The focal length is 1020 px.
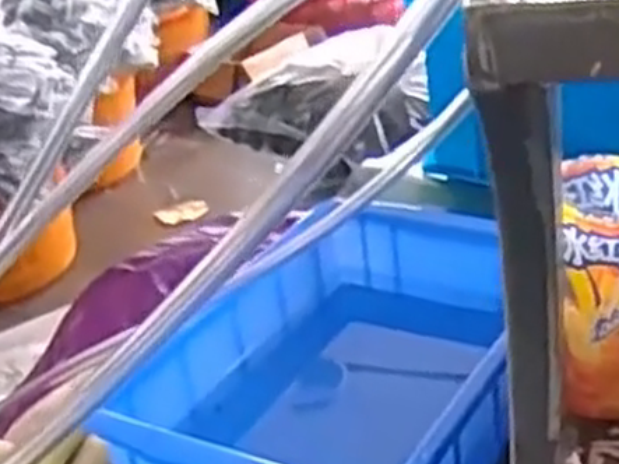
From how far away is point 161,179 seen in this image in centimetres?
281.1

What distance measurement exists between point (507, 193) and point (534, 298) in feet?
0.188

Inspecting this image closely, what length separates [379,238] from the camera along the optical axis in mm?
648

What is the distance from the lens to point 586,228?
473 mm

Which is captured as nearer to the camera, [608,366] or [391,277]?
[608,366]

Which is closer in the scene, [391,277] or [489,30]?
[489,30]

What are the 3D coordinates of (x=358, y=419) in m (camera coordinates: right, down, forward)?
(0.033, 0.126, 0.679)

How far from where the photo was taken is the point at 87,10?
250.1 cm

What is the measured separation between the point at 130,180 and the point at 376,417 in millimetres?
2151

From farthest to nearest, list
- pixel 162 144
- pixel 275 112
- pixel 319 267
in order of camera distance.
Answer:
pixel 162 144, pixel 275 112, pixel 319 267

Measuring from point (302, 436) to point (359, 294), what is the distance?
100mm

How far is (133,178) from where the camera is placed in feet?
9.060

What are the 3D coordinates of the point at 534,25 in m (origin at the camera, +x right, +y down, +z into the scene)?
(0.052, -0.047, 0.233)

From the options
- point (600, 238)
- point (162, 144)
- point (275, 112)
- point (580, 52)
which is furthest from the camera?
point (162, 144)

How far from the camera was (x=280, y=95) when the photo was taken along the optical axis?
107.9cm

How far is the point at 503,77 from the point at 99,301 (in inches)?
19.42

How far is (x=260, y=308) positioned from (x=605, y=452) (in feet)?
0.711

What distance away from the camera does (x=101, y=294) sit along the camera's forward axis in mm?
693

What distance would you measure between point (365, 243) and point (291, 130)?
42.0cm

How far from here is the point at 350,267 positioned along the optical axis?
664 mm

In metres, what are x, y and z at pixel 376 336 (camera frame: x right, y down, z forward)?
(0.045, 0.070, 0.687)

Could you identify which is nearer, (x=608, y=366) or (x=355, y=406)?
(x=608, y=366)

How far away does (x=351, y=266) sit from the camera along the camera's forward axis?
66.4cm
